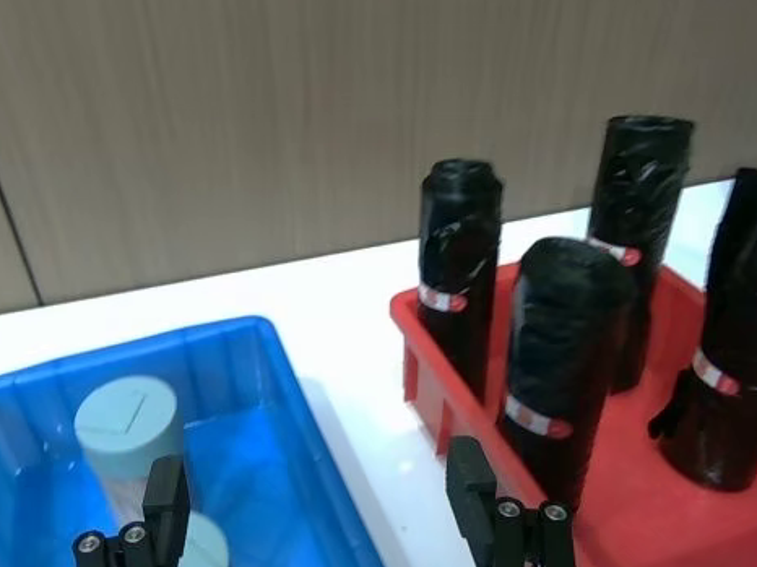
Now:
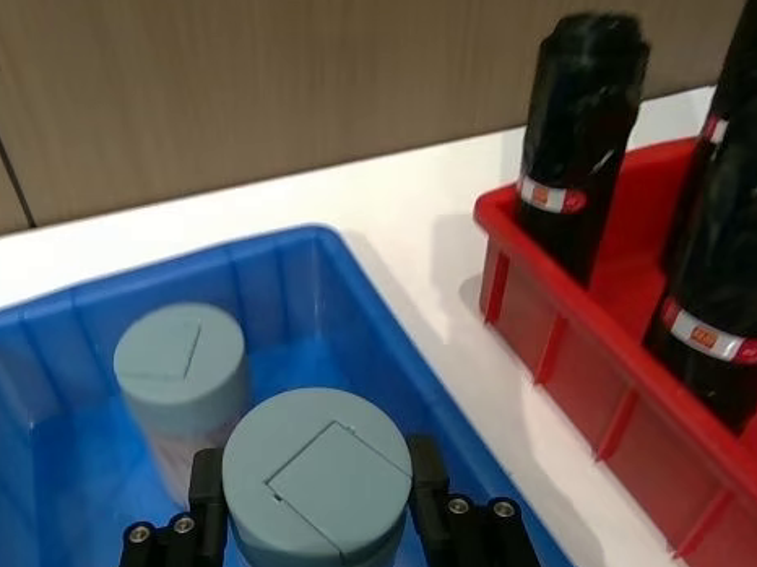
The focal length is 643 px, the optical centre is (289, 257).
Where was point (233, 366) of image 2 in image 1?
[166, 424]
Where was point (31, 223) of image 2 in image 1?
[40, 301]
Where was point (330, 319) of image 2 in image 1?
[268, 392]
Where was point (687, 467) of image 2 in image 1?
hidden
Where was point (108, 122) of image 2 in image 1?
[105, 220]
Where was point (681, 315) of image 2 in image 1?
[509, 399]
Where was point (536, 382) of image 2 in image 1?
[438, 453]
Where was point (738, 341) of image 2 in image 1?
[546, 420]
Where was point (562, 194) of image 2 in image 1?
[447, 297]
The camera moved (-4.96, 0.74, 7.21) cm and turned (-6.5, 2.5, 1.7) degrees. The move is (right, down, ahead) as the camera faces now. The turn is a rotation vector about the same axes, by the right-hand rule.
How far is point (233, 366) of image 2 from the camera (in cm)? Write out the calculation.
Match in image 1: (166, 424)
Lens distortion: small
Corrected for the turn = (166, 424) rotated by (6.5, -2.5, -1.7) degrees = (144, 353)
Disparity in x = 144 − 233 = -89 px
Pixels from centre = 144 − 289 = -145 px
Depth = (focal length × move right − pixels from centre × move ahead) ÷ disparity = (643 × (-4.96) − (-145) × 7.21) ÷ (-89) = (-3189.28 − (-1045.45)) ÷ (-89) = -2143.83 ÷ (-89) = 24.1 cm
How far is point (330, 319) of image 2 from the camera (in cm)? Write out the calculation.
Match in image 1: (268, 392)
Lens distortion: small
Corrected for the turn = (268, 392) rotated by (6.5, -2.5, -1.7) degrees = (243, 318)
Disparity in x = 243 − 330 = -87 px
Pixels from centre = 243 − 289 = -46 px
Depth = (focal length × move right − pixels from centre × move ahead) ÷ disparity = (643 × (-4.96) − (-46) × 7.21) ÷ (-87) = (-3189.28 − (-331.66)) ÷ (-87) = -2857.62 ÷ (-87) = 32.8 cm
